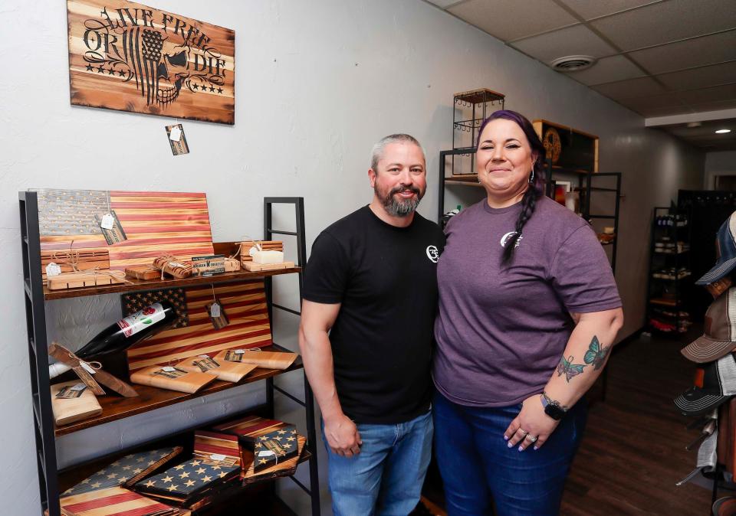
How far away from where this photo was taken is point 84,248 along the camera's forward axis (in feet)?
4.22

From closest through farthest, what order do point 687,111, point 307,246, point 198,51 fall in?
1. point 198,51
2. point 307,246
3. point 687,111

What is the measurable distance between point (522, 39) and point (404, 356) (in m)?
2.52

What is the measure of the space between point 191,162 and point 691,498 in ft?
9.83

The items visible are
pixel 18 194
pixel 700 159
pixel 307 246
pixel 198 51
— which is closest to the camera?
pixel 18 194

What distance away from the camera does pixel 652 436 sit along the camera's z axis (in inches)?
124

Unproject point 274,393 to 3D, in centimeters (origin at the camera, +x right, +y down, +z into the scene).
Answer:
(-38, 56, 189)

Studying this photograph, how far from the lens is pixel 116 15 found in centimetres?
139

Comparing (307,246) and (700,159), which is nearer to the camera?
(307,246)

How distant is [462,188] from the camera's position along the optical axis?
9.58ft

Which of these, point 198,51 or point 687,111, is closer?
point 198,51

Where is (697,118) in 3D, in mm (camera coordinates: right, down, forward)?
(3728, -1584, 5195)

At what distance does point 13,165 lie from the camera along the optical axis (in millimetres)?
1253

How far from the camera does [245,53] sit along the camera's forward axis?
1713 mm

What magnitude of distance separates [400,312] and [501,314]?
0.31m

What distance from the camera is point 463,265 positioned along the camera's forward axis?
1.40m

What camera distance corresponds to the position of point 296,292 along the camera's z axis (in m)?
1.96

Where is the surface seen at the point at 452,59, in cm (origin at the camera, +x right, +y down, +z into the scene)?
(49, -116, 267)

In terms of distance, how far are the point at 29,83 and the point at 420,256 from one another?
4.03 ft

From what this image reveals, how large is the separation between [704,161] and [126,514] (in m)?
9.73

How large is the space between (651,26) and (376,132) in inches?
76.7

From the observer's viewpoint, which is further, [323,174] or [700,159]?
[700,159]

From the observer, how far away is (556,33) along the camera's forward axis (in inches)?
115
